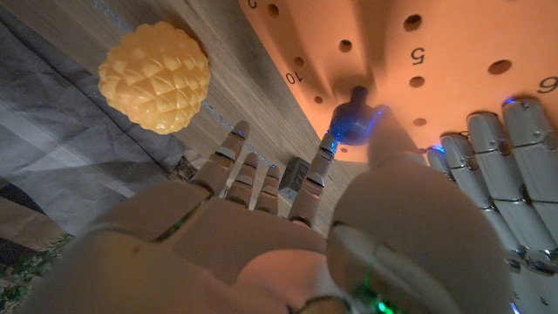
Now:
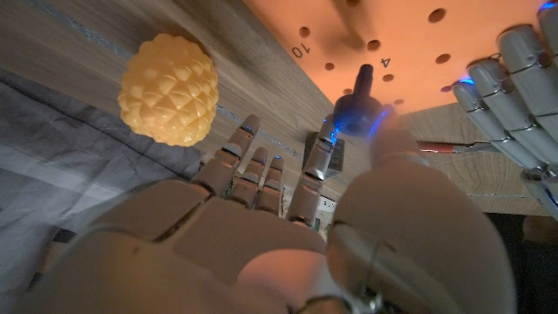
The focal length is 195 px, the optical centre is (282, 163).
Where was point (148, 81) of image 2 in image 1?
[134, 60]
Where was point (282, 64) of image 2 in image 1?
[274, 84]
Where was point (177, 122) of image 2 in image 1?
[152, 107]
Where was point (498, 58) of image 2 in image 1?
[467, 135]
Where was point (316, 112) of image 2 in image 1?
[299, 138]
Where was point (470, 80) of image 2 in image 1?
[442, 149]
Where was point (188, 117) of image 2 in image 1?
[165, 105]
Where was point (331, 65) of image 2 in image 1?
[320, 99]
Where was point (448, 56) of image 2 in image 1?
[424, 121]
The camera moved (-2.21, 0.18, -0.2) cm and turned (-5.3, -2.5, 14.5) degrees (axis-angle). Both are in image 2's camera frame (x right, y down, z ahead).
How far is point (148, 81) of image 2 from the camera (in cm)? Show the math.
Match in image 1: (134, 60)
Lens distortion: small, but non-square pixels can throw off triangulation
Depth ≈ 15.9 cm
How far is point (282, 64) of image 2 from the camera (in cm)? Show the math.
Match in image 1: (274, 84)
Lens distortion: small, but non-square pixels can throw off triangulation
Depth ≈ 20.4 cm
